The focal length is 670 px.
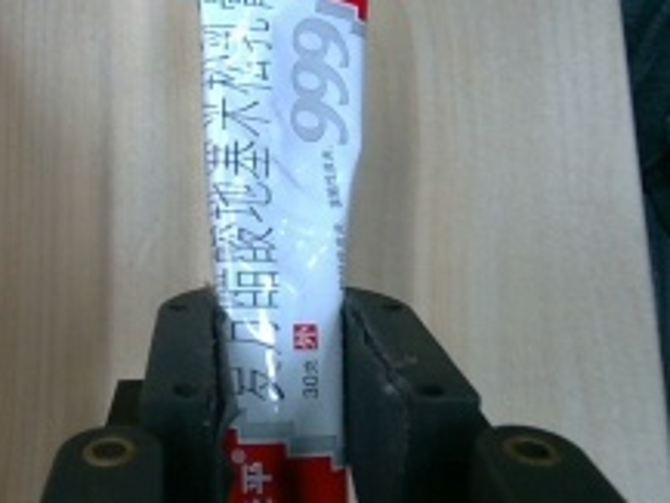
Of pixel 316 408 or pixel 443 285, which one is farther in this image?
pixel 443 285

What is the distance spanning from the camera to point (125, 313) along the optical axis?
15.2 centimetres

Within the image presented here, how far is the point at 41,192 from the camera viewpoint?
0.515 ft

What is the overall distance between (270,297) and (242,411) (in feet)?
0.048

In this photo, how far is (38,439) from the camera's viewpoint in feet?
0.472

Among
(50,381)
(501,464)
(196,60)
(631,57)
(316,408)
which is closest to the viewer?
(501,464)

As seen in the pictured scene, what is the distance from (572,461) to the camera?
0.062 meters

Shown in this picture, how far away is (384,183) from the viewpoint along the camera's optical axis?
16.3cm

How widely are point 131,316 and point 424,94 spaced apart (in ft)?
0.288

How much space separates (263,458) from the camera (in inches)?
3.11

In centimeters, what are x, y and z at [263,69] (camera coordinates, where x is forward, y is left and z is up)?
(9.2, 1.0, 2.4)

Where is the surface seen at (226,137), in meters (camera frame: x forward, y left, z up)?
(0.088, 0.014, 0.015)

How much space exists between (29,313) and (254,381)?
0.093 m

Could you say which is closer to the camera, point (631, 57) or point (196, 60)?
point (196, 60)

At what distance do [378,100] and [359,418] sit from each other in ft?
0.343

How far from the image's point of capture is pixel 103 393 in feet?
0.483

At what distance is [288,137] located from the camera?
0.301ft

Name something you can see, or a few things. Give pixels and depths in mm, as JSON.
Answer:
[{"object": "red-and-white ointment tube", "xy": [282, 205], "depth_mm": 88}]
